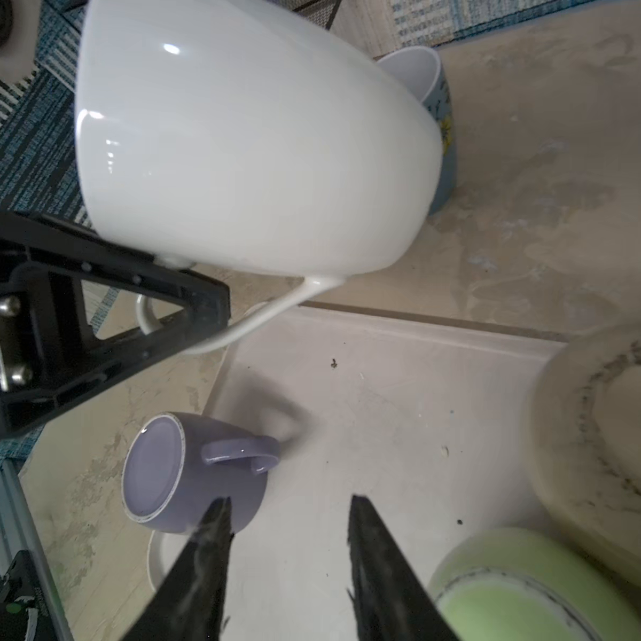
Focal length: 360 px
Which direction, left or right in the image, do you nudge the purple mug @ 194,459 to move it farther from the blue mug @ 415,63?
Left
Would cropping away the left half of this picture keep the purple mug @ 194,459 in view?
No
